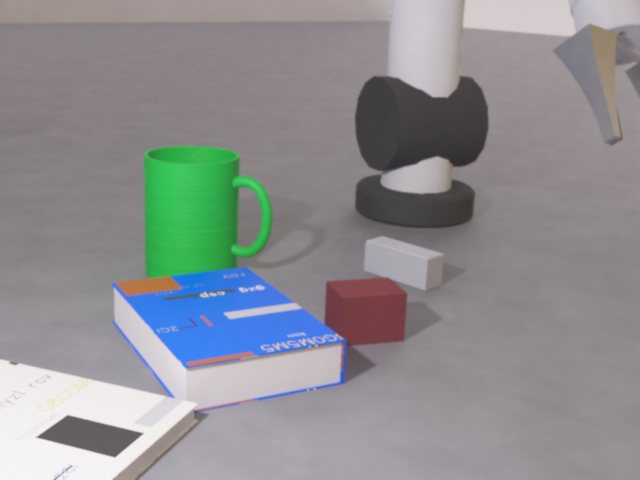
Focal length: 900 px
Operator: Is the block at (366, 310) less than 40 in away from where the picture was taken?
Robot: Yep
Operator: How far back from the lens is the spot at pixel (254, 51)? No need to be exact.
Robot: About 129 in
Operator: The mug at (196, 211) is it farther from camera than the book at (226, 338)?
Robot: Yep
